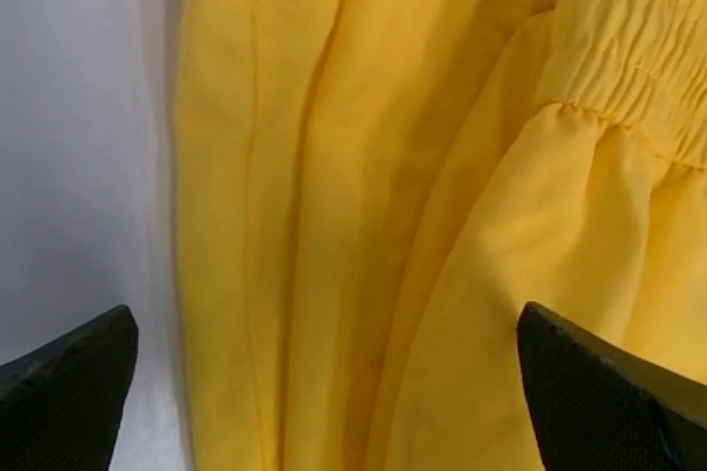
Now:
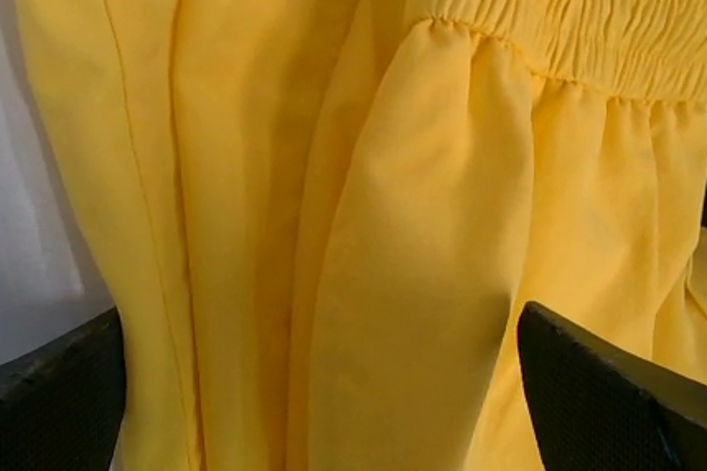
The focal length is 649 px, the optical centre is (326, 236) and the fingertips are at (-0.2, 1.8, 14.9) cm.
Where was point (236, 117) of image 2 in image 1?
[358, 166]
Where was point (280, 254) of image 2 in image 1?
[383, 298]
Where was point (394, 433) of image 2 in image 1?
out of view
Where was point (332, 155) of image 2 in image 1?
[445, 213]
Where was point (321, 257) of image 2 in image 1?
[421, 310]
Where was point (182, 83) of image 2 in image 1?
[313, 132]
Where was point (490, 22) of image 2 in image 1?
[620, 111]
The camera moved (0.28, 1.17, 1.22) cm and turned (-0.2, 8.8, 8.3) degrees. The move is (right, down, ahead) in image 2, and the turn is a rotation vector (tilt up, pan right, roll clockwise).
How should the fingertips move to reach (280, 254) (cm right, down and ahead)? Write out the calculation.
Match in image 1: (383, 298)
Lens distortion: small
With the camera's turn undone = (383, 298) rotated by (0.2, -8.8, -8.3) degrees = (292, 294)
Parallax in y = 294 - 254 = 40 px
Pixels from centre = 294 - 236 = 58 px
Depth = (focal length · move down - pixels from centre · move ahead) / parallax = (649 · 1.17 - 58 · 1.22) / 40 = (759.33 - 70.76) / 40 = 688.57 / 40 = 17.2 cm
Right of the camera = (x - centre x) · depth / focal length = (280 - 326) · 17.2 / 649 = -1.2 cm
Down from the camera = (y - centre y) · depth / focal length = (254 - 236) · 17.2 / 649 = 0.5 cm
From the fingertips = (right, down, depth) - fingertips = (-1.2, 0.5, 17.2) - (-0.2, 1.8, 14.9) = (-1.0, -1.3, 2.3) cm
Would closing now pinch that exact spot? no
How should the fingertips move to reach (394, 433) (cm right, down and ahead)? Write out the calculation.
Match in image 1: out of view, so can't triangulate
Depth by eye ≈ 14.5 cm
Right of the camera = (x - centre x) · depth / focal length = (394 - 326) · 14.5 / 649 = 1.5 cm
Down from the camera = (y - centre y) · depth / focal length = (433 - 236) · 14.5 / 649 = 4.4 cm
From the fingertips = (right, down, depth) - fingertips = (1.5, 4.4, 14.5) - (-0.2, 1.8, 14.9) = (1.7, 2.6, -0.4) cm
Would closing now pinch that exact spot? maybe
